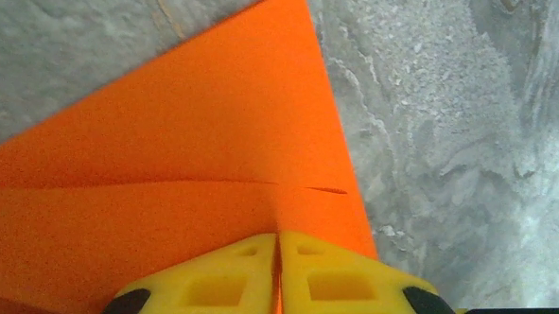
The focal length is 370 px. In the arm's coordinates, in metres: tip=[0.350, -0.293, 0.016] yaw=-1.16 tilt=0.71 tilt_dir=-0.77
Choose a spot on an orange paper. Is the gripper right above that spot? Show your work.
Orange paper: pixel (212, 148)
Spot straight below the gripper: (271, 249)
Gap right in the image ≈ -0.018 m
Gap up in the image ≈ 0.031 m
Image right, in the arm's axes = (cos(yaw), sin(yaw)) = (cos(-1.16), sin(-1.16)) = (0.399, -0.917)
Image up, in the arm's axes = (-sin(yaw), cos(yaw)) = (0.917, 0.399)
Move = gap right × image right + gap up × image up = -0.018 × (0.399, -0.917) + 0.031 × (0.917, 0.399) = (0.021, 0.029) m
Target = tip + move = (0.350, -0.293) + (0.021, 0.029) = (0.371, -0.264) m
Distance to move = √(0.021² + 0.029²) = 0.036 m
Lined up (within 0.02 m)? 0.036 ≥ 0.02, so no
